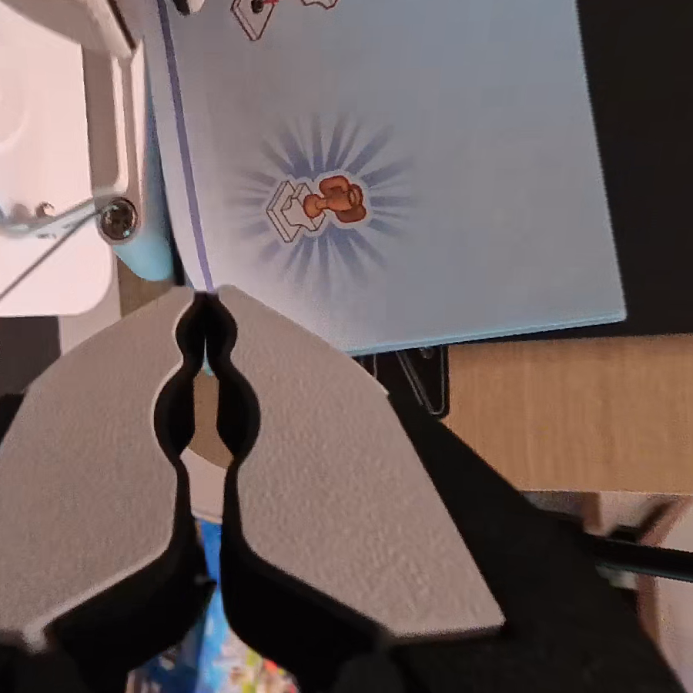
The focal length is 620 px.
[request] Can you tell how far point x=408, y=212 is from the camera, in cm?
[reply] 16.0
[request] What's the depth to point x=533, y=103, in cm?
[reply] 15.5
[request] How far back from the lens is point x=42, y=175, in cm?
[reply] 30.7
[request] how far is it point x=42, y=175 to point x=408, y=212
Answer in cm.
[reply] 23.9
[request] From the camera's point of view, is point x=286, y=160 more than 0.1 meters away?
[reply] yes
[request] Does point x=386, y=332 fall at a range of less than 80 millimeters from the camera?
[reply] no
